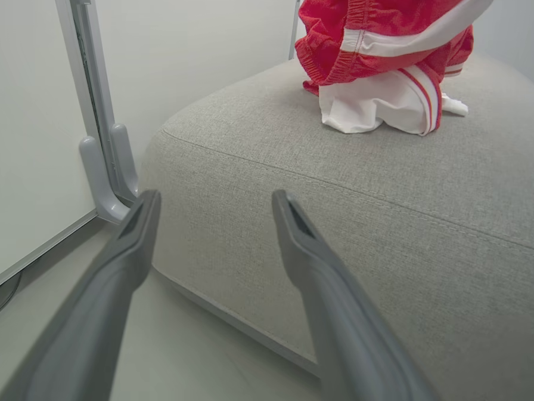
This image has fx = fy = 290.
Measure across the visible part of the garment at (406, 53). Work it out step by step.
True size: about 17.5 cm
Endpoints: (297, 53), (469, 53)
Apparent size = 469 - 297 = 172 px
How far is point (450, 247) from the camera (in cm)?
22.1
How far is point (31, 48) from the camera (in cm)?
43.9
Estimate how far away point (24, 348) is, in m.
0.460
